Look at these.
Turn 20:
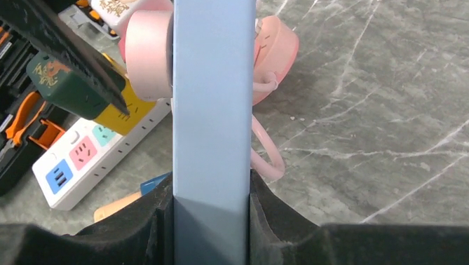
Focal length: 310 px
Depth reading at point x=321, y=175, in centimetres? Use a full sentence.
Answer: From where the picture was taken, point x=321, y=175 is about 30.5 cm away.
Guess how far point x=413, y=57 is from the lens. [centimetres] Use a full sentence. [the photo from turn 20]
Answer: The scene depth at point x=413, y=57 is 31.7 cm.
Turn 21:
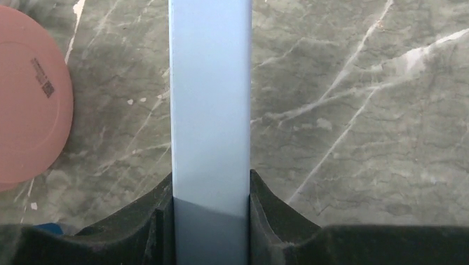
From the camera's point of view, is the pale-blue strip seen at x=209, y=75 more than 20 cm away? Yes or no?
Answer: No.
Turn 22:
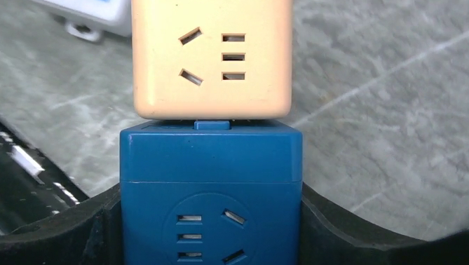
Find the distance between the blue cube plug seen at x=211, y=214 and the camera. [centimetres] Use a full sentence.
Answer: The z-distance from the camera to the blue cube plug seen at x=211, y=214 is 9.7 cm.
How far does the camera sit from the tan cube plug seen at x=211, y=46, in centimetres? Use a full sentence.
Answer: The z-distance from the camera to the tan cube plug seen at x=211, y=46 is 10.1 cm.
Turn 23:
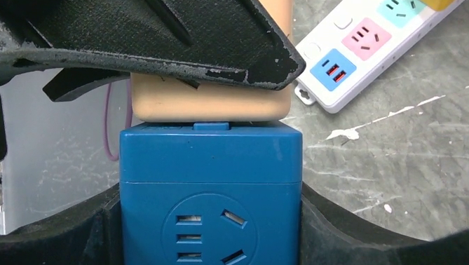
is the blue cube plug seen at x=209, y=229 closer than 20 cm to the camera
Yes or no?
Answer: Yes.
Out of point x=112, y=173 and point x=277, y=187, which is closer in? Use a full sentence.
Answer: Between point x=112, y=173 and point x=277, y=187, the lens is nearest to point x=277, y=187.
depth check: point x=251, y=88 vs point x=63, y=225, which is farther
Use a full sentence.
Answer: Between point x=251, y=88 and point x=63, y=225, the one lying at greater depth is point x=251, y=88.
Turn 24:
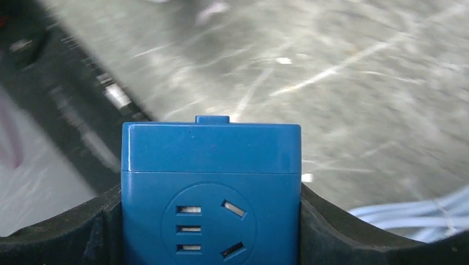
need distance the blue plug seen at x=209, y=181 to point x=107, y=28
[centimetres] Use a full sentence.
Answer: The distance of the blue plug seen at x=209, y=181 from point x=107, y=28 is about 29.3 cm.
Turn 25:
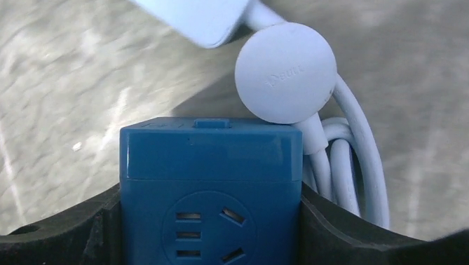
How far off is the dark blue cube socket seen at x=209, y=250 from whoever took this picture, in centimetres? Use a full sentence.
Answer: The dark blue cube socket seen at x=209, y=250 is at a depth of 9.7 cm.
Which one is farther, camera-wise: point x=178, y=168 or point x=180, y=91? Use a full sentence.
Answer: Of point x=178, y=168 and point x=180, y=91, the one with the larger depth is point x=180, y=91.
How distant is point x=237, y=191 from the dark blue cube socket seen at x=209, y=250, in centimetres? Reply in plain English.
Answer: Straight-line distance, the dark blue cube socket seen at x=209, y=250 to point x=237, y=191: 2.2 cm.
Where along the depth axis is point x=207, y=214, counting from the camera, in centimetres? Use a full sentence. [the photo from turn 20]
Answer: The estimated depth of point x=207, y=214 from the camera is 10.5 cm.
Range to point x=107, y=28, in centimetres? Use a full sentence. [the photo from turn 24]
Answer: The distance between the lens and point x=107, y=28 is 32.7 cm.
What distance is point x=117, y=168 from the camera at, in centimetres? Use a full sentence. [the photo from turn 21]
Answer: The distance between the camera and point x=117, y=168 comes out to 21.6 cm.
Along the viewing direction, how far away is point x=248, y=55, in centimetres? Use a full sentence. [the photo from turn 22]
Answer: The distance between the lens and point x=248, y=55 is 10.1 cm.
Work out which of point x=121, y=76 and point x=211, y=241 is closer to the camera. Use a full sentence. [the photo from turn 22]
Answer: When point x=121, y=76 and point x=211, y=241 are compared by distance to the camera, the closer is point x=211, y=241.
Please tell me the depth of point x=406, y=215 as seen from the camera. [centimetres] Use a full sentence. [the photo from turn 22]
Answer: The z-distance from the camera to point x=406, y=215 is 22.5 cm.
